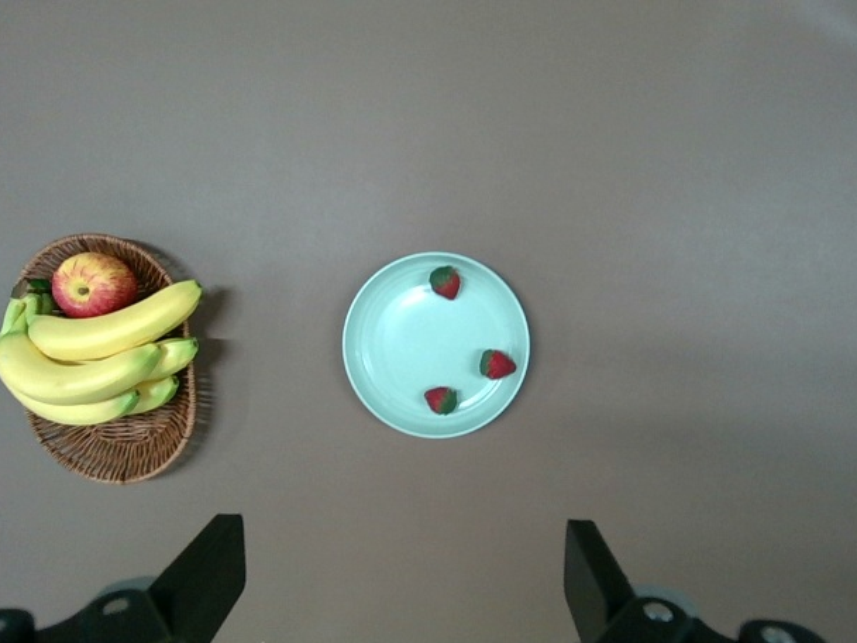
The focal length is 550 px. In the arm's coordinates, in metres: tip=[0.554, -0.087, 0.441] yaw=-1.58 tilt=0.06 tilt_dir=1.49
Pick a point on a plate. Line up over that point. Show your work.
Plate: at (412, 341)
Spot straight below the gripper: (455, 368)
Offset right in the picture ≈ -0.047 m
Offset up in the picture ≈ 0.029 m
Picture right, in the arm's axes = (cos(yaw), sin(yaw)) = (cos(-1.58), sin(-1.58)) = (-0.009, -1.000)
Picture up, in the arm's axes = (-sin(yaw), cos(yaw)) = (1.000, -0.009)
Move = offset right · picture right + offset up · picture up = -0.047 · (-0.009, -1.000) + 0.029 · (1.000, -0.009) = (0.029, 0.047) m
Target = tip + move = (0.554, -0.087) + (0.029, 0.047) = (0.583, -0.040) m
Distance to move = √(0.029² + 0.047²) = 0.055 m
Lined up to begin with (within 0.02 m)? 0.055 ≥ 0.02, so no
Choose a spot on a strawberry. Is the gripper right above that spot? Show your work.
Strawberry: at (496, 365)
Spot straight below the gripper: (455, 368)
Offset right in the picture ≈ 0.044 m
Offset up in the picture ≈ 0.004 m
Picture right, in the arm's axes = (cos(yaw), sin(yaw)) = (cos(-1.58), sin(-1.58)) = (-0.009, -1.000)
Picture up, in the arm's axes = (-sin(yaw), cos(yaw)) = (1.000, -0.009)
Move = offset right · picture right + offset up · picture up = 0.044 · (-0.009, -1.000) + 0.004 · (1.000, -0.009) = (0.004, -0.044) m
Target = tip + move = (0.554, -0.087) + (0.004, -0.044) = (0.558, -0.131) m
Distance to move = √(0.004² + (-0.044)²) = 0.044 m
Lined up (within 0.02 m)? 0.044 ≥ 0.02, so no
